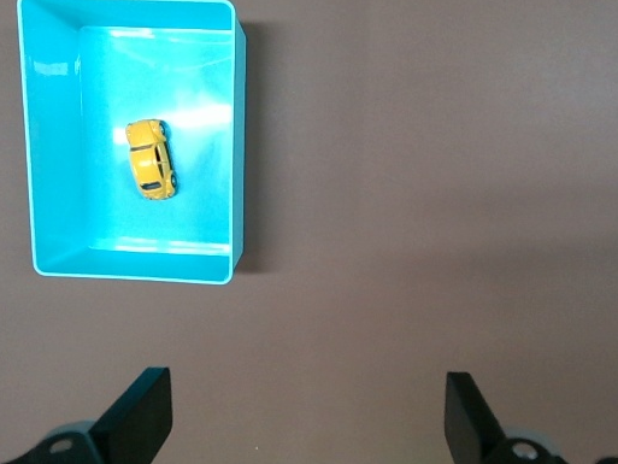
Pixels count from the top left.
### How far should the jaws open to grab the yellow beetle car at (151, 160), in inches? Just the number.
1.9

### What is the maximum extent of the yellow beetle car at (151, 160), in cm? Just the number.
10.2

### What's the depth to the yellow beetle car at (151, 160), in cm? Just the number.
59.5

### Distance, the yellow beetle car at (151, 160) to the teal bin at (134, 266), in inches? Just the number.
5.4

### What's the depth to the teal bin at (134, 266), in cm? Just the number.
59.1

